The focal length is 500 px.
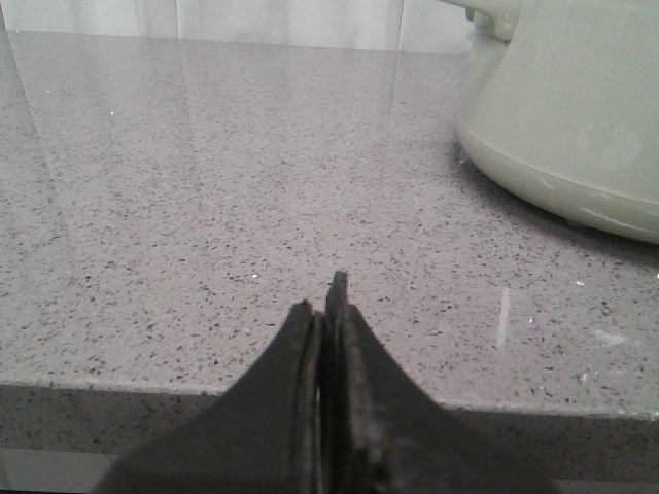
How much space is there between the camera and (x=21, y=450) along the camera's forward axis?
0.633 feet

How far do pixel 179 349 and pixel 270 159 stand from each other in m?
0.198

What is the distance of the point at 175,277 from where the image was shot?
241mm

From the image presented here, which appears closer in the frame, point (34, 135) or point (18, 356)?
point (18, 356)

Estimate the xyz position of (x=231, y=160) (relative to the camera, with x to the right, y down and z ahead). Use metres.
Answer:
(-0.072, -0.047, 0.367)

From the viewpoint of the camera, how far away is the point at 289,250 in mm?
265

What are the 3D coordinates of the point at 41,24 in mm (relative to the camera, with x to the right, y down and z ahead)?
(-428, -297, 754)

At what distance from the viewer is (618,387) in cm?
19.1

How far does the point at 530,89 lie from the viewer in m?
0.270

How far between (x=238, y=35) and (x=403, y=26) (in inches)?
9.48

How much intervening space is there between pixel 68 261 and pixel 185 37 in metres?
0.590

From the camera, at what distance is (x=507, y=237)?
0.285 meters

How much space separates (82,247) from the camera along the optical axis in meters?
0.261

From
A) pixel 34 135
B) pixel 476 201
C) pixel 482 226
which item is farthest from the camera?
pixel 34 135

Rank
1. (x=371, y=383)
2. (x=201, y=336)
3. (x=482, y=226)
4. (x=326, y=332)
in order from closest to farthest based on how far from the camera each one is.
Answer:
(x=371, y=383) < (x=326, y=332) < (x=201, y=336) < (x=482, y=226)

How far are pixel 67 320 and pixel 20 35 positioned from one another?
2.269 ft

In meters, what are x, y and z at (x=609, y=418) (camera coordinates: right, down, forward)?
(0.098, 0.068, 0.179)

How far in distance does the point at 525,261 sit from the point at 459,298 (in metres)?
0.053

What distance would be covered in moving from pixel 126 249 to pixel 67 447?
0.325ft

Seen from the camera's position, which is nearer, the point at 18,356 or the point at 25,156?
the point at 18,356

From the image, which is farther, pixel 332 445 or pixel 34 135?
pixel 34 135

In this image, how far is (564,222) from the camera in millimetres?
303

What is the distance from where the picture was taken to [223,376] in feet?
0.618
